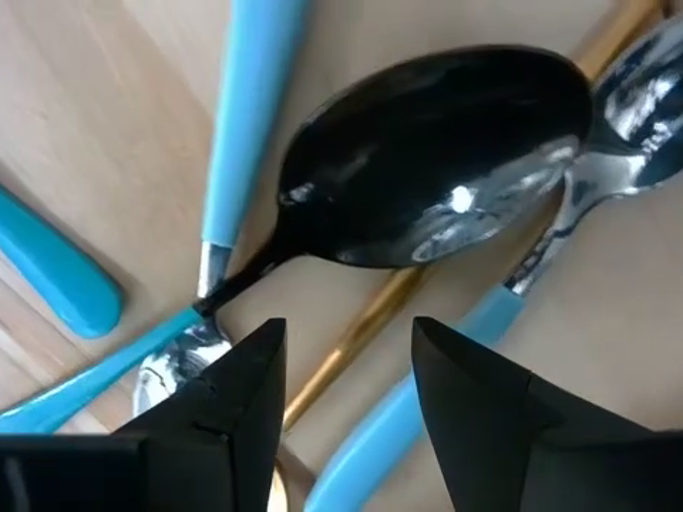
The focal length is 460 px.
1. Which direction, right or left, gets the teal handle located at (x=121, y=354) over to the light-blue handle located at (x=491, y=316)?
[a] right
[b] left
a
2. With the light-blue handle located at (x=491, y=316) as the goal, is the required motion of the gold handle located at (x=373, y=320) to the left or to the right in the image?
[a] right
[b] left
a
